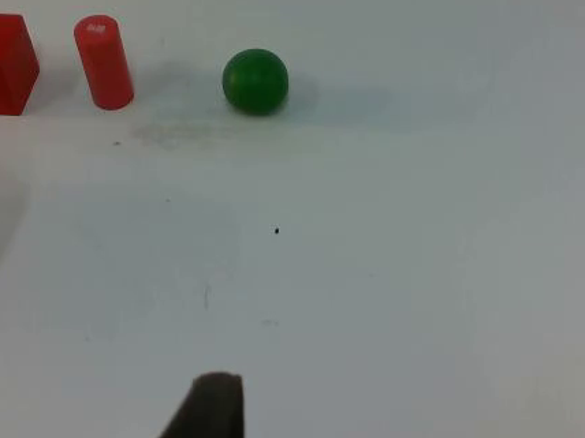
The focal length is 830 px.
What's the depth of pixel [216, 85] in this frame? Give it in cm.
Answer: Around 58.5 cm
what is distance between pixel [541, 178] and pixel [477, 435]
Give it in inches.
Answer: Around 7.1 in
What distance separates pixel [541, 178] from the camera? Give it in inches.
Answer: Around 20.5 in
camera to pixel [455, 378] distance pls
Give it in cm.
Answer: Around 43.5 cm
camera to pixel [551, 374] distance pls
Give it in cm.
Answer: Around 43.5 cm
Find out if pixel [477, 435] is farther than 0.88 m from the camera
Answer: No
